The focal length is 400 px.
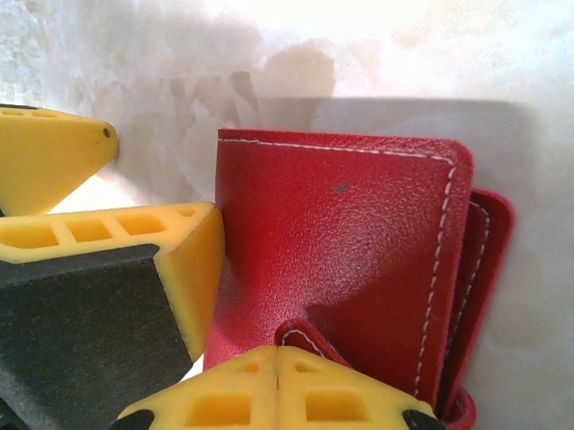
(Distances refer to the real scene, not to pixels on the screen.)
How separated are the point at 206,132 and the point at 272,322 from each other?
0.229 ft

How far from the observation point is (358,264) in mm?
80

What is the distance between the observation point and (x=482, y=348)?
8.1cm

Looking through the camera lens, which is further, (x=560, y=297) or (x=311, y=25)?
(x=311, y=25)

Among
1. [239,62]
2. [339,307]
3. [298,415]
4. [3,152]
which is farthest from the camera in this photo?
[3,152]

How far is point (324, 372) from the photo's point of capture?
0.076 m

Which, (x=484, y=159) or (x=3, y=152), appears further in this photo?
(x=3, y=152)

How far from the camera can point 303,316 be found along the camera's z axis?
92mm

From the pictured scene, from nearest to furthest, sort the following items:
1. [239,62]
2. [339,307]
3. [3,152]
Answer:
[339,307] → [239,62] → [3,152]

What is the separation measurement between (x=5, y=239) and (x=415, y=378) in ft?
0.273

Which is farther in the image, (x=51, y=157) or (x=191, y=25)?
(x=51, y=157)

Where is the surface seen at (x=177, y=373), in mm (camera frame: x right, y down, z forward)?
(-26, 38, 93)

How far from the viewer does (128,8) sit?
0.526 ft

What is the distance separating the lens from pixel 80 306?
7.0 cm

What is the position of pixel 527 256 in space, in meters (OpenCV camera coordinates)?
(0.044, 0.008, 0.073)

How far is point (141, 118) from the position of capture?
0.164 meters

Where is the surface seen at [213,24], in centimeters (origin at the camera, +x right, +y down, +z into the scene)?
(-2.4, -6.1, 12.6)

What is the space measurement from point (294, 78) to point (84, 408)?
9.1cm

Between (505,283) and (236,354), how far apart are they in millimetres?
73

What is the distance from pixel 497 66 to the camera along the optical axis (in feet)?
0.240

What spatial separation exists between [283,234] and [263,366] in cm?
3.0

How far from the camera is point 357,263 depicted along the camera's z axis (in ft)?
0.263
